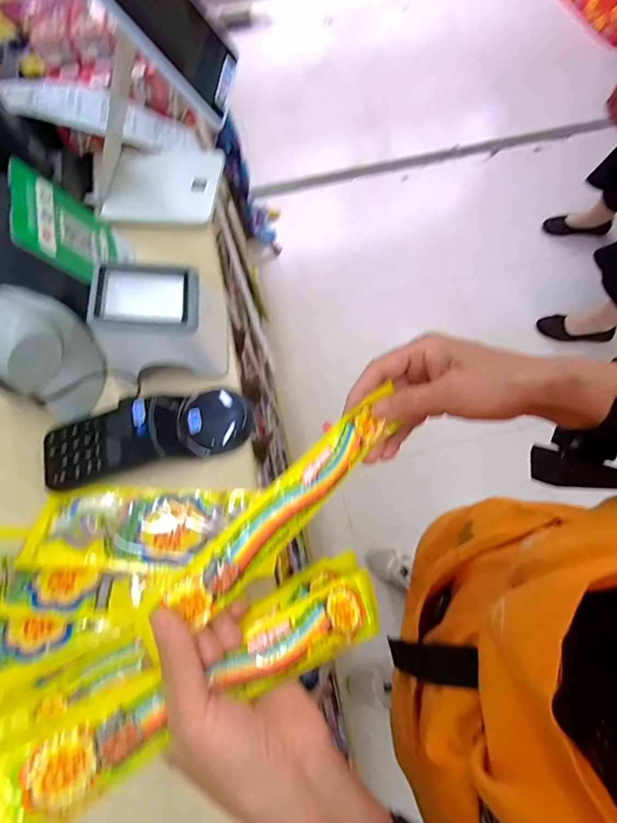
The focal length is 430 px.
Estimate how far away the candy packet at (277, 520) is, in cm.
29.2
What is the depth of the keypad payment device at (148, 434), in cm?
47.4
